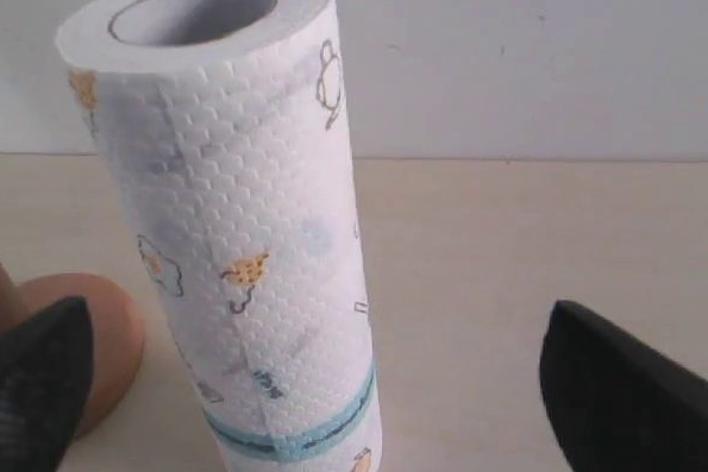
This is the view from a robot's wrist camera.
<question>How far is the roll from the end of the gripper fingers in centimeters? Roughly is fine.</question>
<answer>7 cm</answer>
